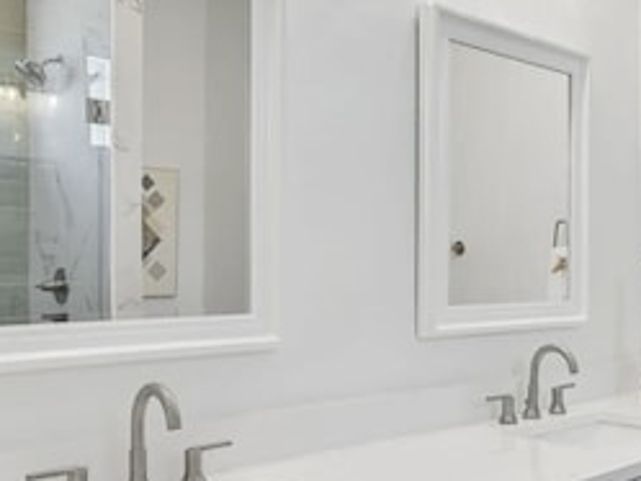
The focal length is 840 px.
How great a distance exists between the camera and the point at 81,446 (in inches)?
56.3

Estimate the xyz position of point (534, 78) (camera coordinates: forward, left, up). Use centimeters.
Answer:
(222, -58, 44)

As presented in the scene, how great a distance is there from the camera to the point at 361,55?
1829 mm

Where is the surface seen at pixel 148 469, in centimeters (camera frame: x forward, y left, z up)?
(148, 29, -39)

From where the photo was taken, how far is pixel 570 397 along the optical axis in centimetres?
226

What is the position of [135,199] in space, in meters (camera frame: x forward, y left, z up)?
(1.53, 0.31, 0.07)

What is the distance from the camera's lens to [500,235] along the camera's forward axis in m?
2.12

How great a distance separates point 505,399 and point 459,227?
0.44m

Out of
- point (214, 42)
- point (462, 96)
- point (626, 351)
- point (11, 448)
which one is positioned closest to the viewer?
point (11, 448)

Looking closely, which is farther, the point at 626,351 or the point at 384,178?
the point at 626,351

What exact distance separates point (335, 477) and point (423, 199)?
68 centimetres

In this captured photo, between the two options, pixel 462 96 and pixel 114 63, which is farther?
pixel 462 96

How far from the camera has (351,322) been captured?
1.80 m

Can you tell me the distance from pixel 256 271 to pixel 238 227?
9 cm

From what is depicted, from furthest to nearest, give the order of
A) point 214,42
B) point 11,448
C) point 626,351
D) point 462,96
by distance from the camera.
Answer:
1. point 626,351
2. point 462,96
3. point 214,42
4. point 11,448

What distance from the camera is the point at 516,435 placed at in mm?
1890

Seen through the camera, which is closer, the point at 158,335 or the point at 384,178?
the point at 158,335

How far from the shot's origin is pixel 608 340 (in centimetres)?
239

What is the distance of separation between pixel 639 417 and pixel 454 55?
1027 millimetres

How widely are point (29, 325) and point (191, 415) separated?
327 millimetres

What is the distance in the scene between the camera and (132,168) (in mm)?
1524

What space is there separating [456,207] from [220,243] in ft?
2.13

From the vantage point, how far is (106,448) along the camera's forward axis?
146cm
